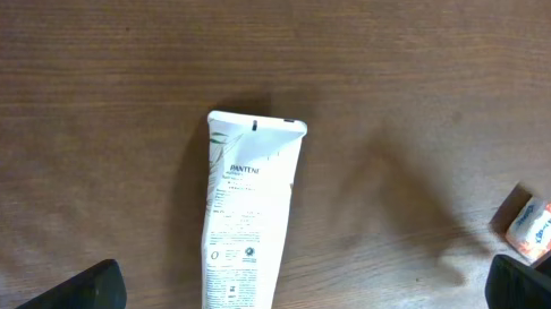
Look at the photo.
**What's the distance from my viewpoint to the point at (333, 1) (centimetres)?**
Roughly 28.8 centimetres

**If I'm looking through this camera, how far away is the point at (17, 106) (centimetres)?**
Roughly 26.6 centimetres

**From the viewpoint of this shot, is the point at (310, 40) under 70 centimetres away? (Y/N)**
Y

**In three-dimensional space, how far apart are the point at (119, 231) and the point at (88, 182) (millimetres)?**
Roughly 44 millimetres

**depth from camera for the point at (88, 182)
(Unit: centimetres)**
Roughly 28.4 centimetres

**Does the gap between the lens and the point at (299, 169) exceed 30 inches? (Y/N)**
N

